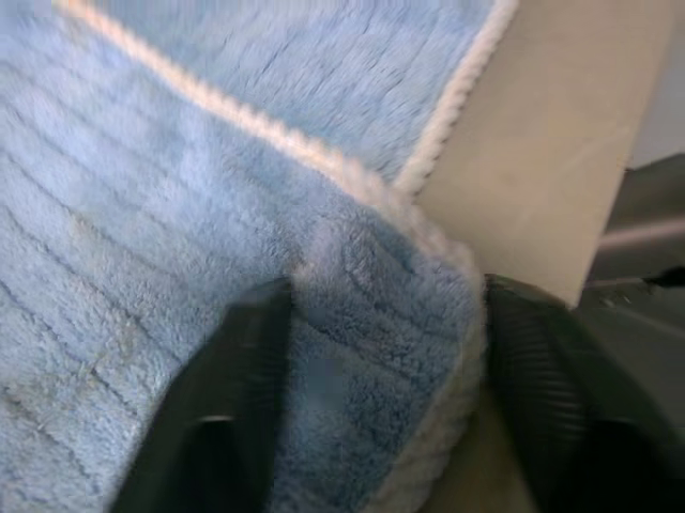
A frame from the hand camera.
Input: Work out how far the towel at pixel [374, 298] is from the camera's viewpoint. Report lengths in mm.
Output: approx. 94 millimetres
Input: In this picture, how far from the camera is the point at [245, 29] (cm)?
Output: approx. 14.7 centimetres
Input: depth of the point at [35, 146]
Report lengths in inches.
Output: approx. 4.8 inches
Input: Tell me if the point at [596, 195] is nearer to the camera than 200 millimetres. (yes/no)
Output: yes
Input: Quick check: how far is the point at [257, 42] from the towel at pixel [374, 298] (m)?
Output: approx. 0.103 metres
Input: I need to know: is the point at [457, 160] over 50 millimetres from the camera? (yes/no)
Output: yes
